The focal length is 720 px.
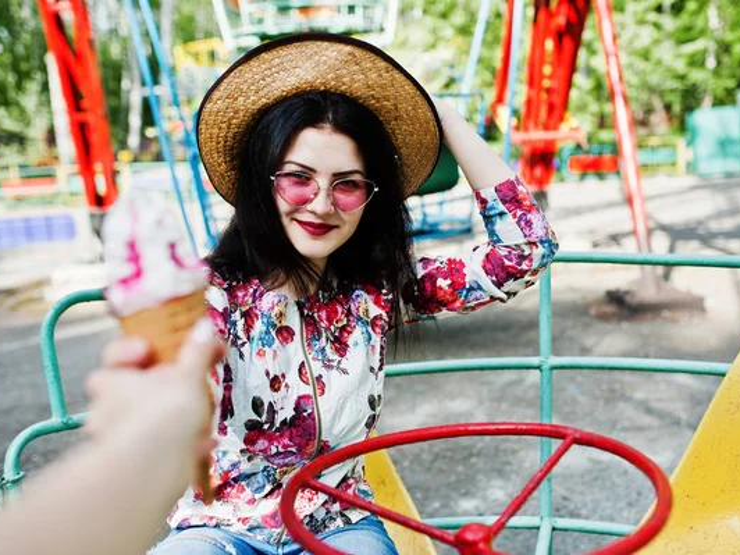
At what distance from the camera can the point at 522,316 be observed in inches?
215

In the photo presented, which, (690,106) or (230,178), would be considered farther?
(690,106)

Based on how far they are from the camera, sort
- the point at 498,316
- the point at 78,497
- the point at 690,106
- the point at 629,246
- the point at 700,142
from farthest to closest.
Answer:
the point at 690,106 > the point at 700,142 > the point at 629,246 > the point at 498,316 > the point at 78,497

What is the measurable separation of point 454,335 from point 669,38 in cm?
1615

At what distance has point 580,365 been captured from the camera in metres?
1.75

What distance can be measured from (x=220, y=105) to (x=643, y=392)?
3144 millimetres

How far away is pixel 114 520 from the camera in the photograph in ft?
1.72

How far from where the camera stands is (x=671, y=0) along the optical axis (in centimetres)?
1858

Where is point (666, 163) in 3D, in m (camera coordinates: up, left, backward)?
(2.64, -6.87, -16.71)

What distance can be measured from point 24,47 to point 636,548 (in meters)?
27.0

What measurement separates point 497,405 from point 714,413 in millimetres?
2259

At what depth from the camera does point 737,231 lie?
788 cm

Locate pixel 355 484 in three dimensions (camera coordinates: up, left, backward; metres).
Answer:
(-0.38, 0.03, -1.34)

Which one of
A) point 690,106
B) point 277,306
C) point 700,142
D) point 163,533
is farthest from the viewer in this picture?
point 690,106

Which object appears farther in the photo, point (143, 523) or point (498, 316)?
point (498, 316)

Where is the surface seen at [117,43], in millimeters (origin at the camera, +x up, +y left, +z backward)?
(8876, 9589, -27591)

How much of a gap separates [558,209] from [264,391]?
10783 millimetres

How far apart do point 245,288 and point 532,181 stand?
4988mm

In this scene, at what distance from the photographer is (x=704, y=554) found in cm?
151

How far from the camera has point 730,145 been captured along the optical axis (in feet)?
50.9

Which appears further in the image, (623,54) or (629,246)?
(623,54)

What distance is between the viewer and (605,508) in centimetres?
282

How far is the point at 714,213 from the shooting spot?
9388 mm
